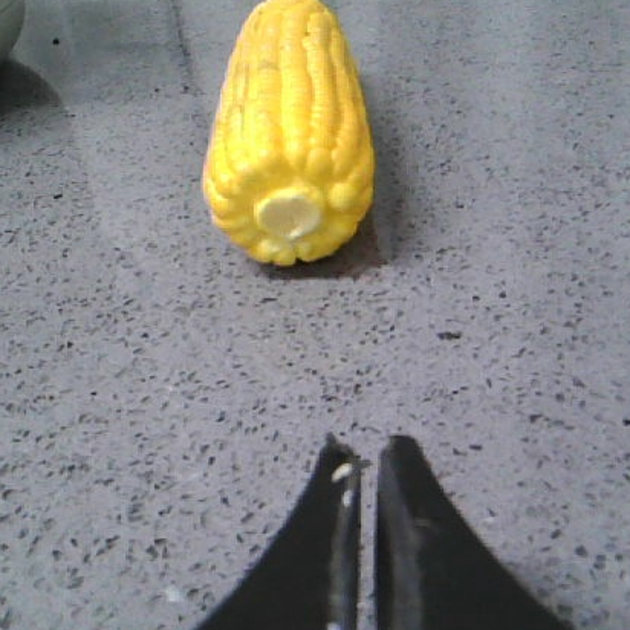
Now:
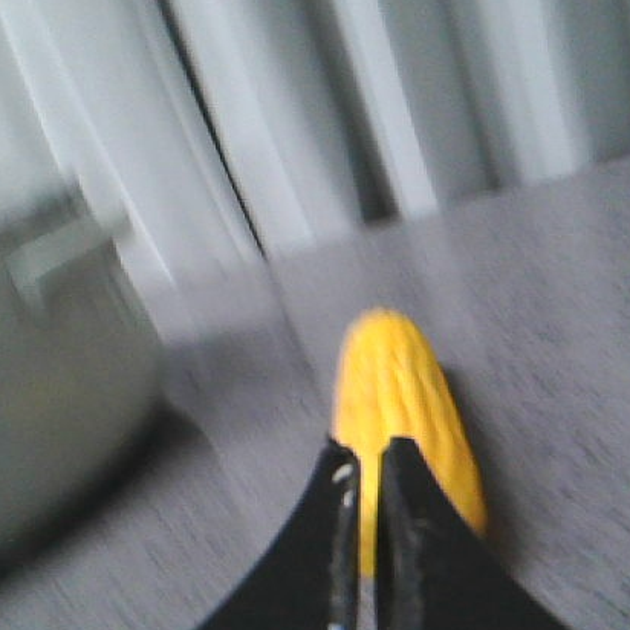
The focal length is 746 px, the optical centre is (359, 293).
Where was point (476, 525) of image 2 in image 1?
[360, 207]
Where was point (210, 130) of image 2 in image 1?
out of view
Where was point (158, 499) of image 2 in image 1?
out of view
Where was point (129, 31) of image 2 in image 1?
out of view
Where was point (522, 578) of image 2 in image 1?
[395, 271]
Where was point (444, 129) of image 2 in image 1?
out of view
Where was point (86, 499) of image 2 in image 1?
out of view
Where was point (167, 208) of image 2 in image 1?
out of view
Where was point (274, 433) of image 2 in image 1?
[146, 105]
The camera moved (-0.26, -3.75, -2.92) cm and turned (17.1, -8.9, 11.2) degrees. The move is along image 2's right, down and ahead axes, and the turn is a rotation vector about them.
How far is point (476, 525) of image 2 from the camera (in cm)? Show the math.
Same point in image 1: (360, 207)
Lens distortion: small
Corrected for the turn = (360, 207) rotated by (-17.1, 8.9, -11.2) degrees = (483, 421)
Shift in y = 421 - 525 = -104 px
Pixels from centre = 421 - 293 = 128 px
Depth = (focal length * move down - pixels from centre * move ahead) / shift = (746 * (-3.75) - 128 * (-2.92)) / (-104) = (-2797.5 - (-373.76)) / (-104) = -2423.74 / (-104) = 23.3 cm
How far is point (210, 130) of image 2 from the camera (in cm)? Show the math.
Same point in image 1: out of view, so can't triangulate
Depth ~ 70.3 cm
